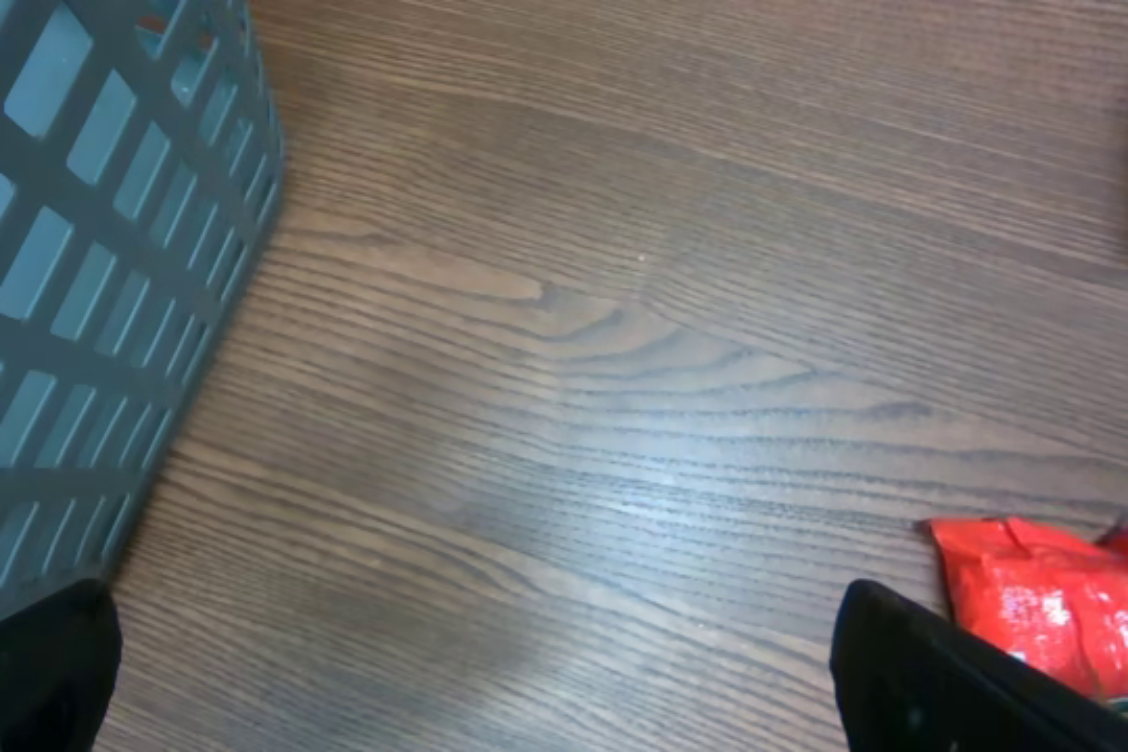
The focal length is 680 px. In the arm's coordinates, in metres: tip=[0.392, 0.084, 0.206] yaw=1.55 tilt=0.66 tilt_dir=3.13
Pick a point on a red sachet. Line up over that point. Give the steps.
Red sachet: pixel (1041, 583)
Going straight down, the gripper lands at: (466, 552)
Gap right in the picture ~ 0.229 m
Gap up in the picture ~ -0.010 m
Picture right, in the arm's axes = (cos(yaw), sin(yaw)) = (cos(1.55), sin(1.55)) = (0.021, 1.000)
Picture up, in the arm's axes = (-sin(yaw), cos(yaw)) = (-1.000, 0.021)
Move = gap right * picture right + gap up * picture up = 0.229 * (0.021, 1.000) + (-0.010) * (-1.000, 0.021) = (0.015, 0.229) m
New position = tip + move = (0.392, 0.084) + (0.015, 0.229) = (0.407, 0.313) m
Distance to move = sqrt(0.015**2 + 0.229**2) = 0.229 m
Already lined up (within 0.02 m)? 0.229 >= 0.02, so no
